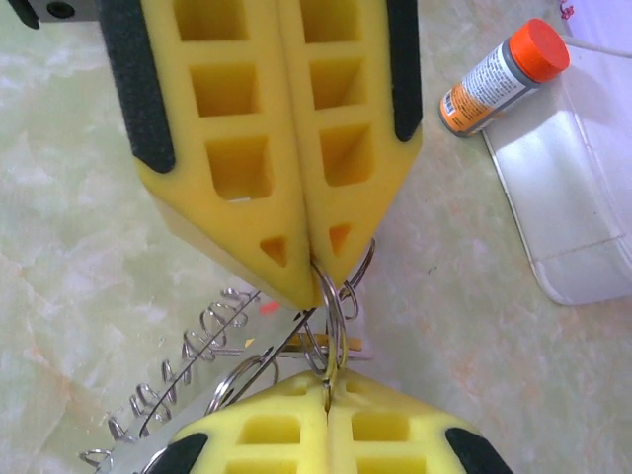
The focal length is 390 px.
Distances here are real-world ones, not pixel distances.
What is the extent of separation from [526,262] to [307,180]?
1.258ft

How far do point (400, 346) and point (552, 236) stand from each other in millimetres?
192

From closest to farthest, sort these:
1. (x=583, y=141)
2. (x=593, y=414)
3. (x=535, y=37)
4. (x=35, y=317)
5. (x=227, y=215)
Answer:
(x=227, y=215) → (x=35, y=317) → (x=535, y=37) → (x=583, y=141) → (x=593, y=414)

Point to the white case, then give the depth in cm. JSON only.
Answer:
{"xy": [583, 207], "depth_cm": 33.4}

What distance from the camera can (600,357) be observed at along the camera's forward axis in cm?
38.8

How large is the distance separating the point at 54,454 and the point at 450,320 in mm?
278

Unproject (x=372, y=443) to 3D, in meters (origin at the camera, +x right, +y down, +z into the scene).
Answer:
(0.009, 0.033, 0.060)

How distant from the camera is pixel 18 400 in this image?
19.0cm

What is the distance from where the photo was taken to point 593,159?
0.333m

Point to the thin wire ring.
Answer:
[334,296]

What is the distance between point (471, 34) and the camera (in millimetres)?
480

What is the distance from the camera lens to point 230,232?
0.064 metres

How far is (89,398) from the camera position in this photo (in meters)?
0.202

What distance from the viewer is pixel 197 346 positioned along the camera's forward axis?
23.2 centimetres

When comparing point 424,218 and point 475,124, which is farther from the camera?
point 475,124

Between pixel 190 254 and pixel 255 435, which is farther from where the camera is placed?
pixel 190 254

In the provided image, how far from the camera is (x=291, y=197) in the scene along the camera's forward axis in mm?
67

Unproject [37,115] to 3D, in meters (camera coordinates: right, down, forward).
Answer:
(-0.174, -0.076, 0.235)

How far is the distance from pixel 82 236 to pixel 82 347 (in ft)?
0.208
